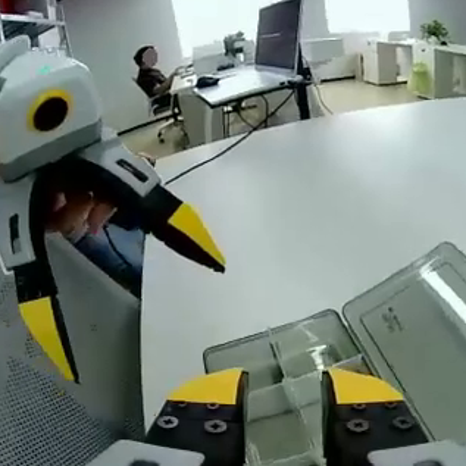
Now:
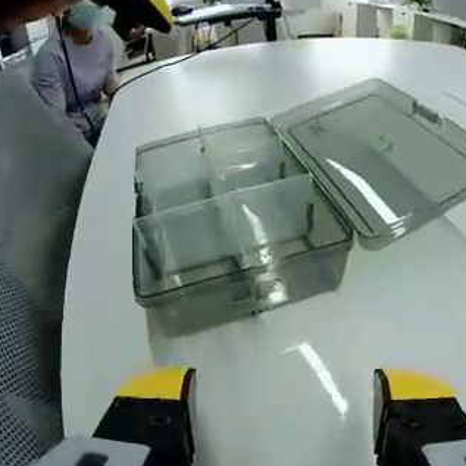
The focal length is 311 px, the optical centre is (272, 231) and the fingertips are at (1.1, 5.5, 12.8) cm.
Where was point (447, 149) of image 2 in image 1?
out of view
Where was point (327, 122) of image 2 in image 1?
[400, 308]
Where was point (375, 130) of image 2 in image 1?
[451, 316]
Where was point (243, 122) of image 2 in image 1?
[313, 315]
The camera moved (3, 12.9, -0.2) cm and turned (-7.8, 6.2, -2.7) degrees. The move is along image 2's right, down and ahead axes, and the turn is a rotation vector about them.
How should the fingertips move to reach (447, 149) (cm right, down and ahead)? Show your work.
In image 1: out of view, so can't triangulate
Depth ≈ 19.1 cm
Right of the camera ≈ 12.5 cm
Down from the camera ≈ -5.9 cm
From the fingertips = (right, down, depth) - fingertips = (12.5, -5.9, 19.1) - (1.1, 5.5, 12.8) = (11.4, -11.4, 6.3) cm
Would the fingertips close on that exact spot? no
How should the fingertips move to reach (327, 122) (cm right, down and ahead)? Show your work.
In image 1: (400, 308)
Lens distortion: too large to triangulate
Depth ≈ 25.8 cm
Right of the camera ≈ 4.8 cm
Down from the camera ≈ -9.6 cm
From the fingertips = (right, down, depth) - fingertips = (4.8, -9.6, 25.8) - (1.1, 5.5, 12.8) = (3.7, -15.1, 13.0) cm
Would the fingertips close on that exact spot? no
